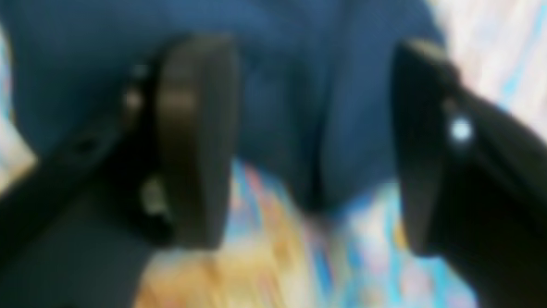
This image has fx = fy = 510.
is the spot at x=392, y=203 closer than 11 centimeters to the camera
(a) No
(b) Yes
a

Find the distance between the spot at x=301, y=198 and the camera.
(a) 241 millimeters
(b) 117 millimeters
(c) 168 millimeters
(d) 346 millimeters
a

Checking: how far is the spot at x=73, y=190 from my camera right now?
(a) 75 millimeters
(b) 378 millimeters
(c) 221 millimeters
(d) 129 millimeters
a

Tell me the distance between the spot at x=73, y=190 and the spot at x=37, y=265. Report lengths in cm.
1.2 centimeters

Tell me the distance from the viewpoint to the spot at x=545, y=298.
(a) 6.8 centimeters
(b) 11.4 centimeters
a

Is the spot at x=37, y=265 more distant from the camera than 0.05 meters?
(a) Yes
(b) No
a

